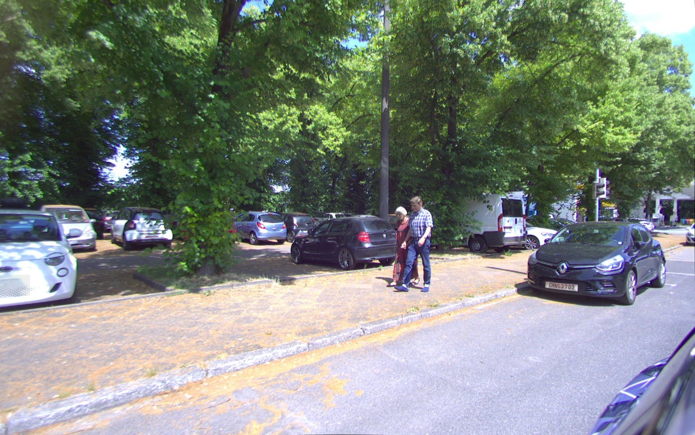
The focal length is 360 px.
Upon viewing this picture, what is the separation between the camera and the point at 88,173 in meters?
32.4

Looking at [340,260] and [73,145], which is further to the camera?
[73,145]

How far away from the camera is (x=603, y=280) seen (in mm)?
6125

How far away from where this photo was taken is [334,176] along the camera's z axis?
127 feet

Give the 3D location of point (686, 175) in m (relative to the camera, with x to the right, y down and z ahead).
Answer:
(30.53, -3.19, 31.89)

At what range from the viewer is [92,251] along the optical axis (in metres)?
13.0

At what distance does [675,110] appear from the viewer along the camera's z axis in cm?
2037

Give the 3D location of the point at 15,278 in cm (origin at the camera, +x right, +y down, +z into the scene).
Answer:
(-453, 86, 497)

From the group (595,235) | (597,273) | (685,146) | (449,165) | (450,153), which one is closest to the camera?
(597,273)

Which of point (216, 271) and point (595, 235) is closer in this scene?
point (216, 271)

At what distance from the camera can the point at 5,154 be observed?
21775mm

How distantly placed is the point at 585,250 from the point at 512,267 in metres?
3.45

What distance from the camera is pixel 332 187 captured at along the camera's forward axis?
39.1 m

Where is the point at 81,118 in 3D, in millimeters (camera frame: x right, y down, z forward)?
(-19724, -6906, 27152)

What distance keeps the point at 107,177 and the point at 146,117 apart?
103 ft

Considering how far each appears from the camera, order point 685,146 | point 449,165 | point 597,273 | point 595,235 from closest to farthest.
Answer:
point 597,273 → point 595,235 → point 449,165 → point 685,146

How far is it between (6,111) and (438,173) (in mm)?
24245

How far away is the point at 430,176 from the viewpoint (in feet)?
43.9

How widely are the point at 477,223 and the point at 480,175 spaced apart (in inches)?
86.5

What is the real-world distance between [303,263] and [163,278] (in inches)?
191

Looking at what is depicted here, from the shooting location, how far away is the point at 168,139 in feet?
25.0

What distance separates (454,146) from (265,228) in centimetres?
888

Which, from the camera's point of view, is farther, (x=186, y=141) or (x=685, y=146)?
(x=685, y=146)
